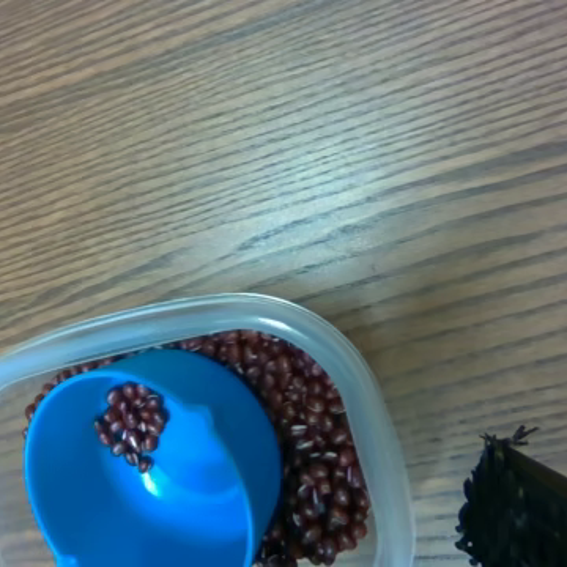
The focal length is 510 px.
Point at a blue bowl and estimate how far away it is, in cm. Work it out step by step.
Position in the image: (175, 517)
Edge pixels: (24, 458), (279, 458)
Size in the image = 279 - 24 = 255 px
Real size ~ 9.1 cm
Distance = focal length * real size / size in the image = 510 * 9.1 / 255 = 18.2 cm
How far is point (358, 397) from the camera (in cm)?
14.4
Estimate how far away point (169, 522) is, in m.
0.20
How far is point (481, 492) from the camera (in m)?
0.09
